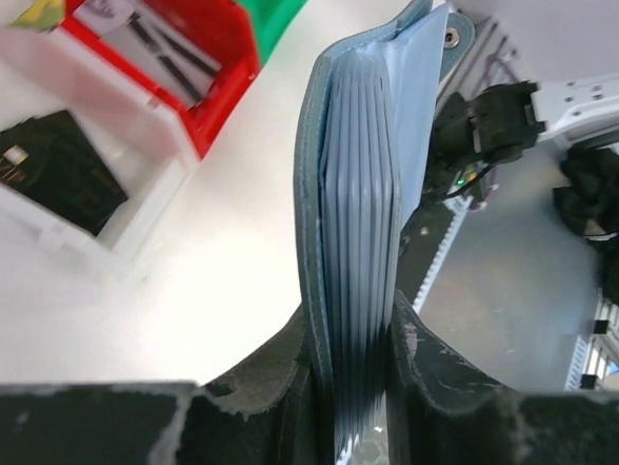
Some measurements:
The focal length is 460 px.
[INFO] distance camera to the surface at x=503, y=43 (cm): 76.0
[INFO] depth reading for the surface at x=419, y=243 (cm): 57.4
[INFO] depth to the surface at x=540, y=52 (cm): 75.5
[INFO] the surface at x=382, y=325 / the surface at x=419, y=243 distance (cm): 48.7
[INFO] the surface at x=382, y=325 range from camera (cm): 10.3
